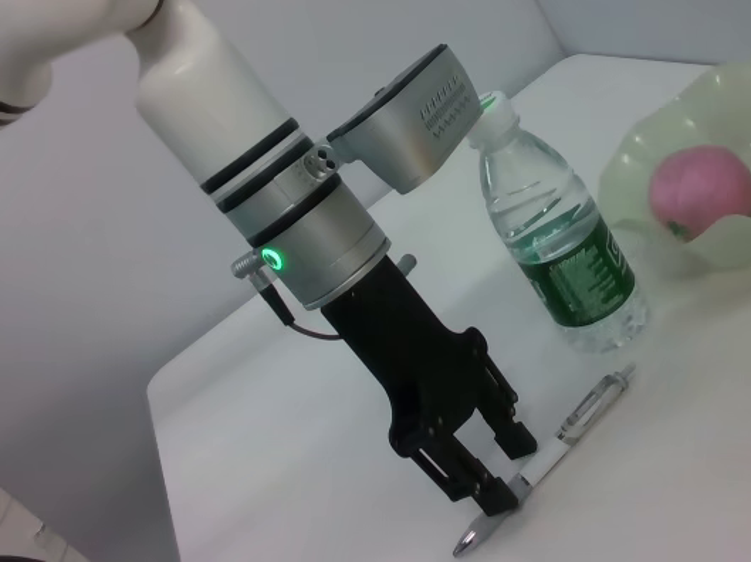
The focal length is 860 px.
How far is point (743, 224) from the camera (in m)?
0.483
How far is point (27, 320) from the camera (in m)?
0.856
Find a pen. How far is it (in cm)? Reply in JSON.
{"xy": [595, 405], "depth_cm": 51.1}
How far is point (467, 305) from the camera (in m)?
0.684
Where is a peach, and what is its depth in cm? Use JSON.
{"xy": [703, 192], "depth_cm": 54.7}
